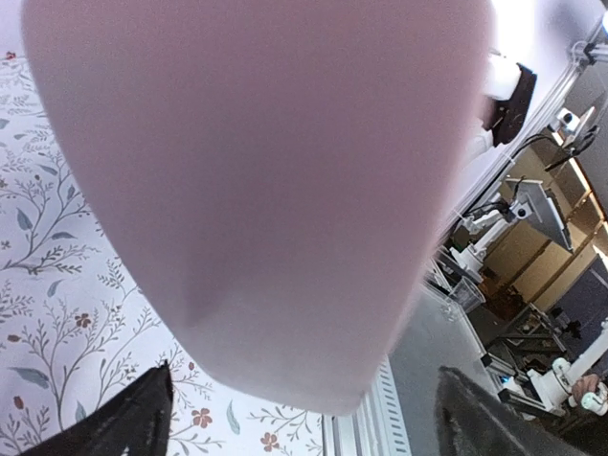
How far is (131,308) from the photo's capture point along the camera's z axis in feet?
0.842

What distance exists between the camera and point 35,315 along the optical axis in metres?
0.186

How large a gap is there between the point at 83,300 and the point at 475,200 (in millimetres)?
756

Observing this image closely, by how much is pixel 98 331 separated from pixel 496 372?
831 millimetres

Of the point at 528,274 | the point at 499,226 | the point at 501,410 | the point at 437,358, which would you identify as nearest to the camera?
the point at 501,410

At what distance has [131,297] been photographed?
266 mm

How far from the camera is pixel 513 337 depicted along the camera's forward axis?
307.1cm

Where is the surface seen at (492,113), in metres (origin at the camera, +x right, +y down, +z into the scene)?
(0.263, -0.159, 0.385)

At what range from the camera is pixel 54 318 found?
196mm

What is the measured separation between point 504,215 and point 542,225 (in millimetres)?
117

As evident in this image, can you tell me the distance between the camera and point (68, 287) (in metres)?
0.225

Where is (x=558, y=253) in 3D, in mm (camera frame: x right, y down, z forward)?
(3641, 373, 3687)

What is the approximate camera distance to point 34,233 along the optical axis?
0.233 meters

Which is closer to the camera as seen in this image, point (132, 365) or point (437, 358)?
point (132, 365)

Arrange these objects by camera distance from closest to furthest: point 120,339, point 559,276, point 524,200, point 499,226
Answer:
point 120,339 → point 524,200 → point 499,226 → point 559,276

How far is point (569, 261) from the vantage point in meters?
3.435

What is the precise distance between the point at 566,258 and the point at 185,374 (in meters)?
4.947

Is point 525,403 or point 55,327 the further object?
point 525,403

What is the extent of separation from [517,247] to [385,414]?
5118mm

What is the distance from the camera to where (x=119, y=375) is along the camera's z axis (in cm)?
20.3

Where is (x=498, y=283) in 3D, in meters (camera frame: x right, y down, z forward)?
(3.049, 0.869, 4.463)

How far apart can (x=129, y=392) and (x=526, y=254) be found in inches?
213.56

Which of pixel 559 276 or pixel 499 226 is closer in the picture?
pixel 499 226
